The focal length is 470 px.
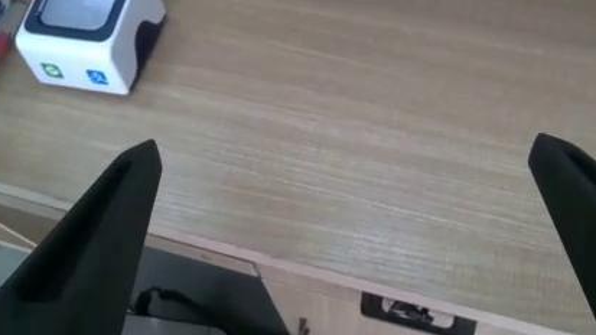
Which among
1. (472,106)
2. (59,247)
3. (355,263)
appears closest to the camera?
(59,247)

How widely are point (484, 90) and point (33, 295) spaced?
439 mm

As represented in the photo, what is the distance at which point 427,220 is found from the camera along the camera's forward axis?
0.385m

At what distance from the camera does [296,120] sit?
43.2cm

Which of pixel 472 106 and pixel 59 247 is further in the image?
pixel 472 106

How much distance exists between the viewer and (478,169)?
1.332 ft

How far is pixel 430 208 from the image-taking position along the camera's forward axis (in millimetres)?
390

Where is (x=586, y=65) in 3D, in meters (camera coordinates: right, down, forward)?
(0.285, -0.101, 0.459)

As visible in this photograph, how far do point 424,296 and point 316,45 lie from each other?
0.860 ft

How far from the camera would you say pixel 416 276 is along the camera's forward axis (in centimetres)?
36.4

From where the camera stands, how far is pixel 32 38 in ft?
1.374

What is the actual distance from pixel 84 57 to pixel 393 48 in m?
0.289

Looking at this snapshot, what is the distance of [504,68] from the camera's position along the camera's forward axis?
45.8 cm

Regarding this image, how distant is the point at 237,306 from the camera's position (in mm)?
1021

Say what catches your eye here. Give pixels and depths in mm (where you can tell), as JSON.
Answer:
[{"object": "scanner", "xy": [88, 20], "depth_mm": 419}, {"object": "drawer handle", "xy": [417, 316]}]

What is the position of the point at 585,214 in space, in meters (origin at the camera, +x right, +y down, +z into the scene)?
(0.061, 0.010, 0.098)

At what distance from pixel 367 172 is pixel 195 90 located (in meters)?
0.181

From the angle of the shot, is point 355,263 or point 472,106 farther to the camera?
point 472,106
